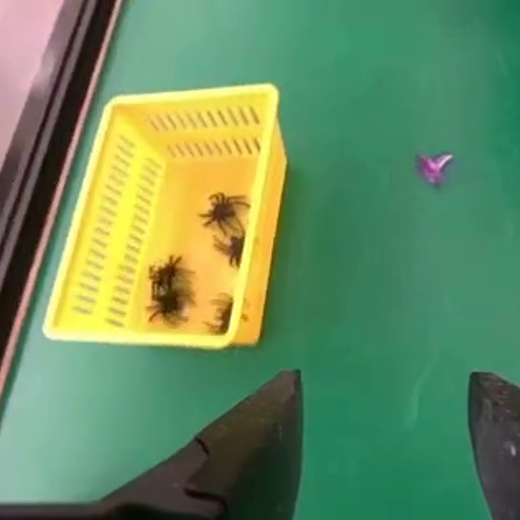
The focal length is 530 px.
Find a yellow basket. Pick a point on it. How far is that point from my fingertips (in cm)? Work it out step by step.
Where the fingertips would meet: at (388, 394), depth ≈ 11.0 cm
Yellow basket: at (173, 214), depth ≈ 35.3 cm
Ahead = object depth - fingertip depth = 35.3 - 11.0 = 24.3 cm
Right of the fingertips ≈ -11.9 cm
Down from the fingertips ≈ -7.6 cm
Straight-line distance = √(ahead² + right² + down²) = √(24.3² + (-11.9)² + (-7.6)²) = 28.1 cm
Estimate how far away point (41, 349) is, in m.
0.352
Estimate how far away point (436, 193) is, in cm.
31.7
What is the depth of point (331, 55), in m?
0.369
